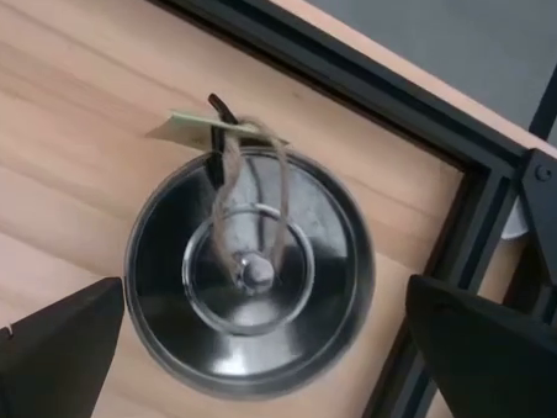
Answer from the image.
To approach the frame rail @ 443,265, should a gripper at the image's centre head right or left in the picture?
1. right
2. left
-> 1
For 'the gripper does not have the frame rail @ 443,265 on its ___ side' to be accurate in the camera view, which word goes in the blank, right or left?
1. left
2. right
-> 1
